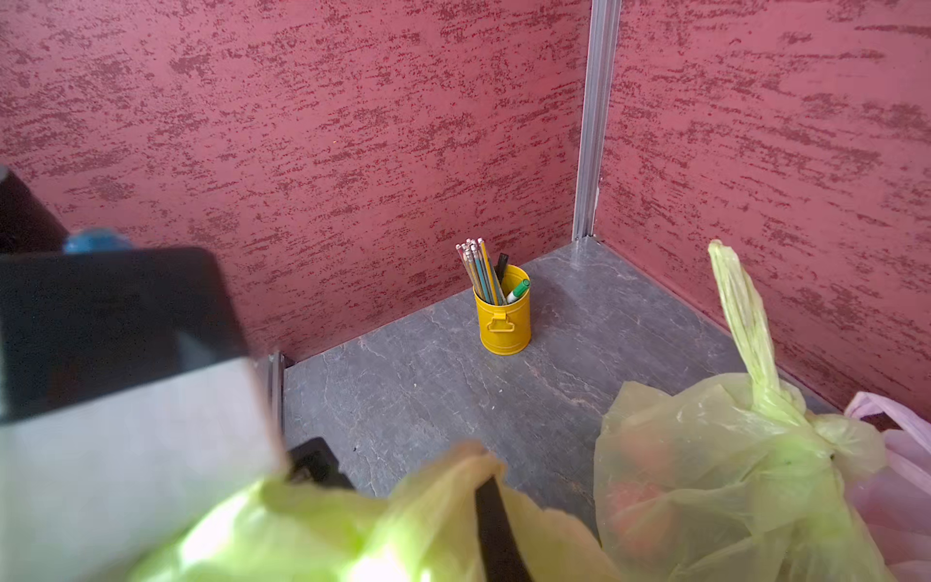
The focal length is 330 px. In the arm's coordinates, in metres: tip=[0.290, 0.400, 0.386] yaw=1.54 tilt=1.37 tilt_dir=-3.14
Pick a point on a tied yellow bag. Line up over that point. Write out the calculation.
Tied yellow bag: pixel (722, 469)
Where the gripper would land: below the picture
Offset right in the picture ≈ 0.179 m
Offset up in the picture ≈ 0.079 m
Picture right, in the arm's axes = (cos(yaw), sin(yaw)) = (cos(1.54), sin(1.54)) = (0.031, 1.000)
Picture up, in the arm's axes = (-sin(yaw), cos(yaw)) = (-1.000, 0.031)
Move = offset right × picture right + offset up × picture up = 0.179 × (0.031, 1.000) + 0.079 × (-1.000, 0.031) = (-0.073, 0.181) m
Target = tip + move = (0.290, 0.400) + (-0.073, 0.181) = (0.217, 0.581) m
Length of the move = √((-0.073)² + 0.181²) = 0.195 m
Lined up already (within 0.02 m)? 0.195 ≥ 0.02, so no
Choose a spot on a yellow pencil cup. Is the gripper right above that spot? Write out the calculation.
Yellow pencil cup: pixel (502, 320)
Where the gripper would land: below the picture
Offset right in the picture ≈ 0.022 m
Offset up in the picture ≈ 0.323 m
Picture right, in the arm's axes = (cos(yaw), sin(yaw)) = (cos(1.54), sin(1.54)) = (0.031, 1.000)
Picture up, in the arm's axes = (-sin(yaw), cos(yaw)) = (-1.000, 0.031)
Move = offset right × picture right + offset up × picture up = 0.022 × (0.031, 1.000) + 0.323 × (-1.000, 0.031) = (-0.322, 0.032) m
Target = tip + move = (0.290, 0.400) + (-0.322, 0.032) = (-0.032, 0.432) m
Length of the move = √((-0.322)² + 0.032²) = 0.324 m
Lined up (within 0.02 m)? 0.324 ≥ 0.02, so no
